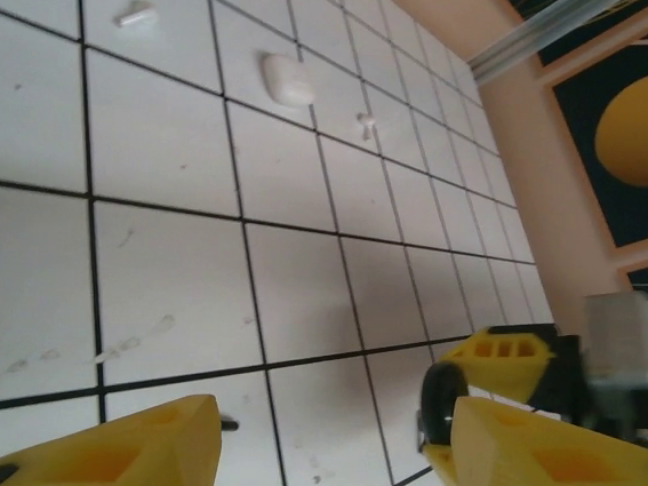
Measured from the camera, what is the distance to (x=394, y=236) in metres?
0.450

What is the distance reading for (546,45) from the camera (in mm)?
812

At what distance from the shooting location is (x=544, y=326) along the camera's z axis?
0.253 metres

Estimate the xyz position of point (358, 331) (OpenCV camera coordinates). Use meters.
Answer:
(0.028, 0.070, 0.359)

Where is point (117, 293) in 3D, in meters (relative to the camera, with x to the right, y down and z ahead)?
(-0.107, 0.026, 0.233)

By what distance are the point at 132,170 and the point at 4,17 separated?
0.324 ft

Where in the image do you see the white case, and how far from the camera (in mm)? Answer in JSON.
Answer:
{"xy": [288, 79], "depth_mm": 379}

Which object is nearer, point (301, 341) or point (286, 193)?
point (301, 341)

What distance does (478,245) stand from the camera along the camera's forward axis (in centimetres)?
59.4

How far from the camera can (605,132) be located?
744 mm

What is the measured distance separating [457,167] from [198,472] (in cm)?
61.5

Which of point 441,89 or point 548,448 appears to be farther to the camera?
point 441,89

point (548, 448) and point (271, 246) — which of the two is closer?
point (548, 448)

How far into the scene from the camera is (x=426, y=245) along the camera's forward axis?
19.34 inches

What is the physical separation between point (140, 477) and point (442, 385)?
0.211 metres

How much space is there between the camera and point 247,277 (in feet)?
0.978

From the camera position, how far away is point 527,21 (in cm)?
80.7

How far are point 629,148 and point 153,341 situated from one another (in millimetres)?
783
